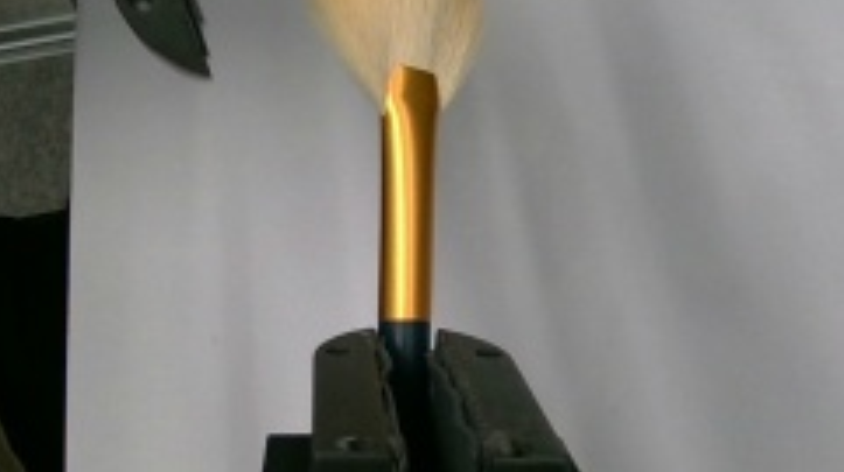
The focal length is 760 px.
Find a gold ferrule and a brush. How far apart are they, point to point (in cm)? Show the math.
Gold ferrule: at (407, 117), depth: about 8.8 cm
Brush: at (397, 5), depth: about 8.6 cm
Difference across the image: about 1.2 cm
Depth difference = 8.8 - 8.6 = 0.2 cm
Distance = sqrt(difference across the image^2 + depth difference^2) = sqrt(1.2^2 + 0.2^2) = 1.2 cm
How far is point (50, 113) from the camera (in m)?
1.096
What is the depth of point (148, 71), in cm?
26.8
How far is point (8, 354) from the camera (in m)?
0.325
